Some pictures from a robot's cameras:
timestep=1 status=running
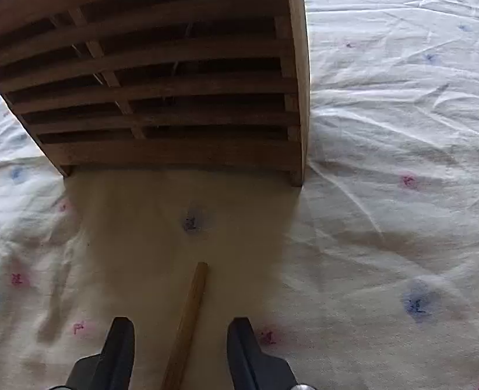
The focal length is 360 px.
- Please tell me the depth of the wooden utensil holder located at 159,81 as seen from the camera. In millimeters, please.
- 133 mm
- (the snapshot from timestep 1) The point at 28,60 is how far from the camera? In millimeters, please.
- 130 mm
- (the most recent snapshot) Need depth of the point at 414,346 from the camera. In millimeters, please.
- 109 mm
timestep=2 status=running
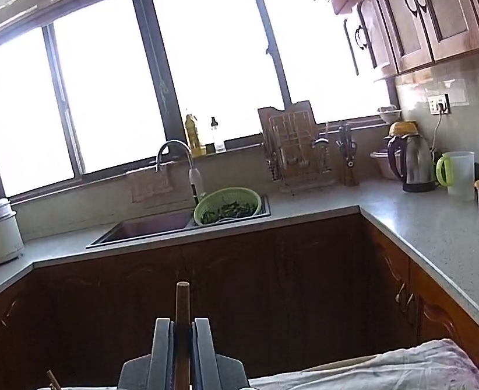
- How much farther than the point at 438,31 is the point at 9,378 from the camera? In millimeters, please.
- 176 mm
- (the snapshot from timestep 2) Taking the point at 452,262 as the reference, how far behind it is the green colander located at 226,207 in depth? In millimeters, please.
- 962 mm
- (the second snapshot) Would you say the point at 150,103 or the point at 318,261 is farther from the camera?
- The point at 150,103
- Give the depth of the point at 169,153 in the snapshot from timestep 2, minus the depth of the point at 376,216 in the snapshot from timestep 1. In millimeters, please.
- 1803 mm
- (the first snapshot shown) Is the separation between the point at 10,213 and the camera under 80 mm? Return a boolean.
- False
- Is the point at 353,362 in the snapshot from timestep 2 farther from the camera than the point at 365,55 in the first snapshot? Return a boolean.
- True
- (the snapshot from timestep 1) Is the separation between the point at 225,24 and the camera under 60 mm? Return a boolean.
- False
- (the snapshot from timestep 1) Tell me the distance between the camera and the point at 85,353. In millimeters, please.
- 124 mm
